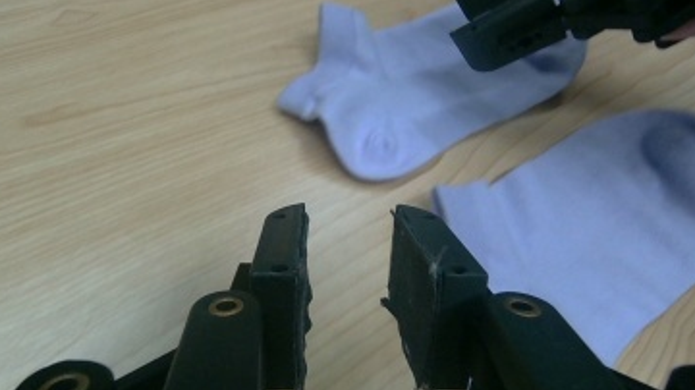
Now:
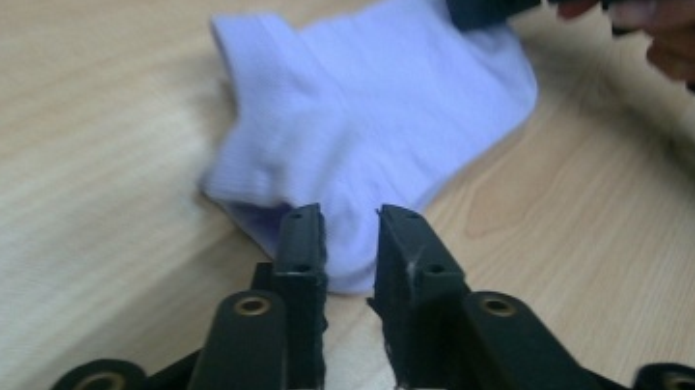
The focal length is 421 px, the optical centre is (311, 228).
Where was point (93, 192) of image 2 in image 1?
[345, 339]
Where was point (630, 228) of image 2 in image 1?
out of view
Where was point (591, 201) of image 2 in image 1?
out of view
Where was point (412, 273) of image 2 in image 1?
on the gripper
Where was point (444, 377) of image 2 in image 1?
on the gripper
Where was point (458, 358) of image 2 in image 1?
on the gripper
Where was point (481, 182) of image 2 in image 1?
out of view
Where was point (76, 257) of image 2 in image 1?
out of view
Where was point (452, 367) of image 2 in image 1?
on the gripper
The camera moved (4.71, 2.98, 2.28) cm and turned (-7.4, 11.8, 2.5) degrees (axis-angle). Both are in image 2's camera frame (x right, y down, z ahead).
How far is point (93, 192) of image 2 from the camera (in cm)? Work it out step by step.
Same point in image 1: (345, 339)
Lens distortion: small
Corrected for the turn = (345, 339) rotated by (7.4, -11.8, -2.5) degrees = (262, 283)
Shift in x = 262 - 93 = 169 px
Pixels from centre = 262 - 311 = -49 px
Depth = (focal length * move right - pixels from centre * move ahead) / shift = (421 * 4.71 - (-49) * 2.28) / 169 = (1982.91 - (-111.72)) / 169 = 2094.63 / 169 = 12.4 cm
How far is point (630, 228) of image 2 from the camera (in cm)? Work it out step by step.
Same point in image 1: out of view, so can't triangulate
Depth by eye ~ 20.3 cm
